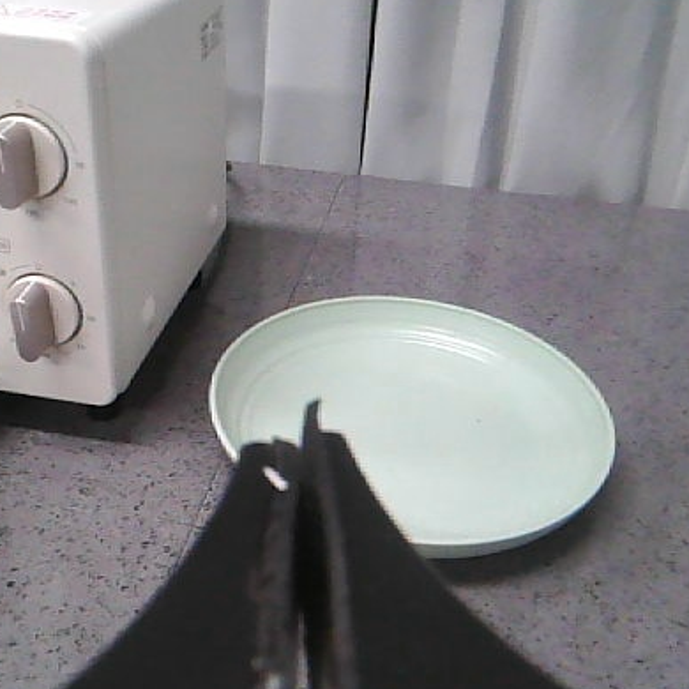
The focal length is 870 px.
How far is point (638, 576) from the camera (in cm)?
37.1
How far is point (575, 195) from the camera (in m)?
0.732
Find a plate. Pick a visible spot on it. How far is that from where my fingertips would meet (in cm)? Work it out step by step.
Where the fingertips would meet: pixel (301, 506), depth: about 11.7 cm
Plate: pixel (479, 433), depth: about 44.2 cm
Forward = object depth - fingertip depth = 44.2 - 11.7 = 32.5 cm
Right of the fingertips: about 9.9 cm
Down from the fingertips: about 5.2 cm
Total distance = sqrt(forward^2 + right^2 + down^2) = sqrt(32.5^2 + 9.9^2 + 5.2^2) = 34.4 cm
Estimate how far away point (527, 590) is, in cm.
36.1
